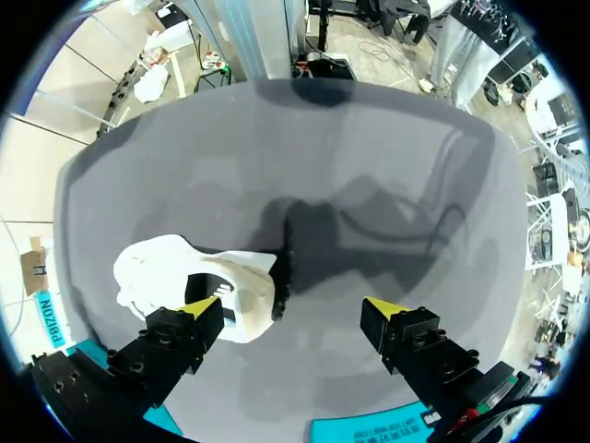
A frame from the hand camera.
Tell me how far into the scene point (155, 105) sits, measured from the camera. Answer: 43.5 inches.
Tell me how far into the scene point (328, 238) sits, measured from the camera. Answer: 10.0 inches.
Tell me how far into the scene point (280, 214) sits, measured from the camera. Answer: 10.1 inches.
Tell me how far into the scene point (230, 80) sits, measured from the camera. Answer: 29.4 inches.
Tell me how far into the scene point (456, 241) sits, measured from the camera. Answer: 9.4 inches.
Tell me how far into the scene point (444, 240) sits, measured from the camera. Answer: 9.5 inches.
